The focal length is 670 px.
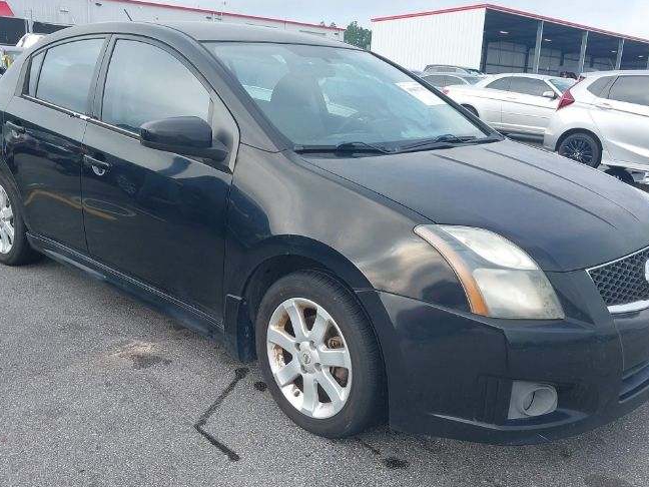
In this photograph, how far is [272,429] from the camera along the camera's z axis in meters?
2.78

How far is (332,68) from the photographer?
3.59 m

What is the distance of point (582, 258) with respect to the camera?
7.68ft

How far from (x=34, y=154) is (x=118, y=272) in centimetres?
103

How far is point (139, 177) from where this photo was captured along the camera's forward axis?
3197 millimetres

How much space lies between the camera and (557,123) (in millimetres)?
9679

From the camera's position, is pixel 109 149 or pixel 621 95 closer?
pixel 109 149

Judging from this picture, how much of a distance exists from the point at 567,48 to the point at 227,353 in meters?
51.8

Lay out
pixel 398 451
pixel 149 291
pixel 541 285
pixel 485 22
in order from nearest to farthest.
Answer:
pixel 541 285, pixel 398 451, pixel 149 291, pixel 485 22

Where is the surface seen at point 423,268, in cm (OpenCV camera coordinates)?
(34, 8, 229)

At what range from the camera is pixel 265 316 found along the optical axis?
9.11ft

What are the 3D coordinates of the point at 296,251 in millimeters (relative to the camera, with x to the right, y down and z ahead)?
(-105, 29, 2562)

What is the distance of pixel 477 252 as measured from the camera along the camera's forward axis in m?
2.30

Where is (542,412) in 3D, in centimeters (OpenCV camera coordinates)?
(75, 58, 229)

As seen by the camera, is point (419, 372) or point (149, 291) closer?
point (419, 372)

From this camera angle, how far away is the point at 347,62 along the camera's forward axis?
12.3 ft

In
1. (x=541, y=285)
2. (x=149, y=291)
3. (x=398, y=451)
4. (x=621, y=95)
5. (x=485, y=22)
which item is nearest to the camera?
(x=541, y=285)

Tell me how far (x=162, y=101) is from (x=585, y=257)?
81.6 inches

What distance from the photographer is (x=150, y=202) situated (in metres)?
3.16

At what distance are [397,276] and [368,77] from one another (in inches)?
68.4

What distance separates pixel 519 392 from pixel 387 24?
3636 cm

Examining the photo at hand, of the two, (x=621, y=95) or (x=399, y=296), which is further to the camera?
(x=621, y=95)

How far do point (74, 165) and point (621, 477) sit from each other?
300 cm
